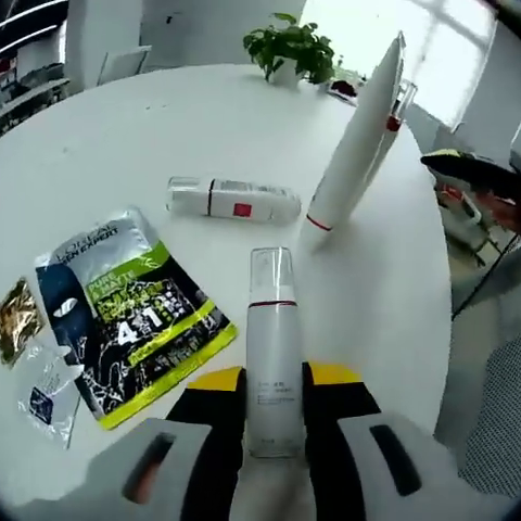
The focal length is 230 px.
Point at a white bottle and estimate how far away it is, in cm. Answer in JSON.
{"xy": [271, 347], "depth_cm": 10.5}
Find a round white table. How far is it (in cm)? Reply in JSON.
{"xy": [105, 141], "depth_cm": 26.5}
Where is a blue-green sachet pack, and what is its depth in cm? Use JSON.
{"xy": [127, 314], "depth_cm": 13.6}
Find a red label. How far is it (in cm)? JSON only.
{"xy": [243, 211], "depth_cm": 20.3}
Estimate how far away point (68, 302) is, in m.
0.12
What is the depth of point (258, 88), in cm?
60.9
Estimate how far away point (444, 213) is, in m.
1.23
